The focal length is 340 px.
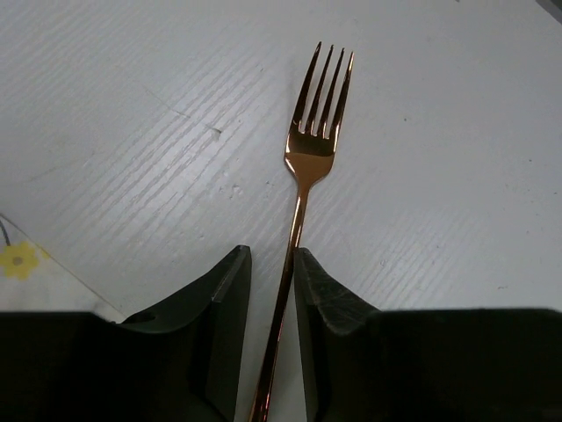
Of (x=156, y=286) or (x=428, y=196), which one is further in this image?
(x=428, y=196)

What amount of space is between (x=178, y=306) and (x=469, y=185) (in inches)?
5.90

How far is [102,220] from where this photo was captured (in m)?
0.140

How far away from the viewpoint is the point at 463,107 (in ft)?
0.568

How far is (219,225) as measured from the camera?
0.485 ft

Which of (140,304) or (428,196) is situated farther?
(428,196)

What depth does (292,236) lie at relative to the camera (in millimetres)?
151

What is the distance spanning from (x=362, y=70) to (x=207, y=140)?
8.2cm

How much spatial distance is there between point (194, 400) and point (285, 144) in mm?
112

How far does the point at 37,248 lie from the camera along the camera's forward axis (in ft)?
0.444

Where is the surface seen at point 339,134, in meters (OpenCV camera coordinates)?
(0.026, -0.038, 0.160)

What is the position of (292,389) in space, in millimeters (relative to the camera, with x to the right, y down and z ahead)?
(4, 74, 145)

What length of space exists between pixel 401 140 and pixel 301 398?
0.126 metres

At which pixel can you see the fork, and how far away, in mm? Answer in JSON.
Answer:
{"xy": [309, 167], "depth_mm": 155}

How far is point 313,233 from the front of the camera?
154mm

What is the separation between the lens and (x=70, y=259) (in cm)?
13.7

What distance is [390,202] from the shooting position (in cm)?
16.1
